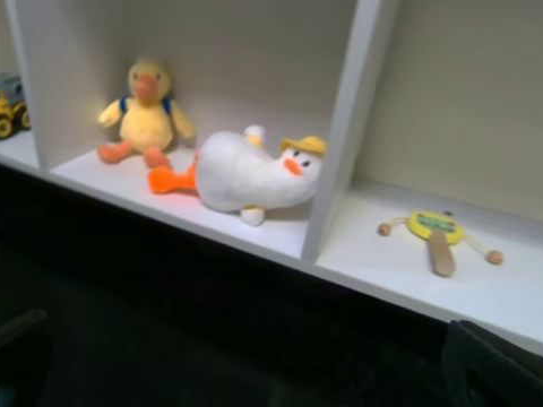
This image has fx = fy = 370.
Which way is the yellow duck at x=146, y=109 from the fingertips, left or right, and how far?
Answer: left by 4.3 in
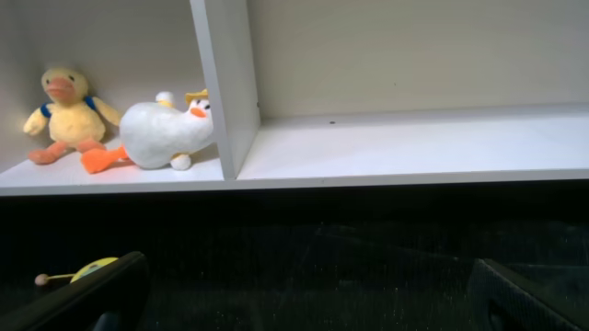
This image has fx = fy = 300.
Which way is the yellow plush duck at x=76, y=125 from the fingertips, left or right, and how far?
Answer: left by 11.9 in
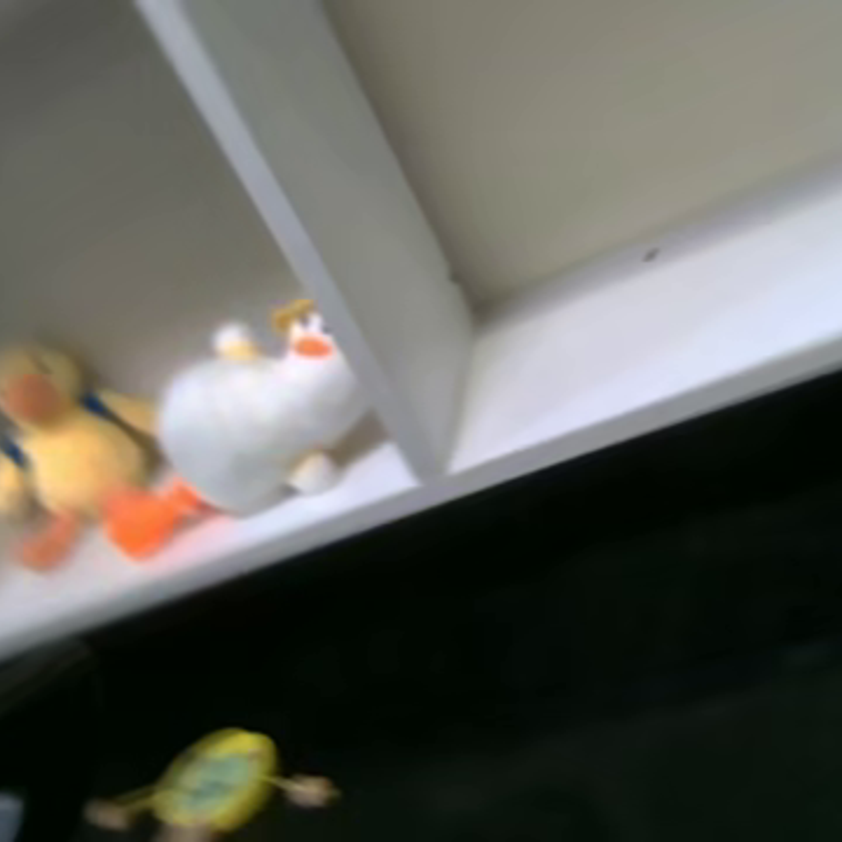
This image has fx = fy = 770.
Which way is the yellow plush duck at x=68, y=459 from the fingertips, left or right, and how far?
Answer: left by 9.7 in
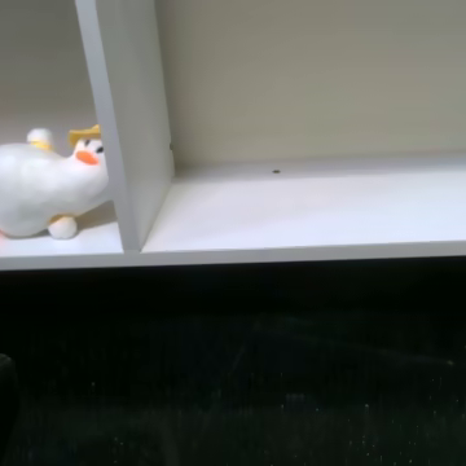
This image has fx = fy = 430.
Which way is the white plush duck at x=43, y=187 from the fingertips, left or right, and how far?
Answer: left by 5.6 in
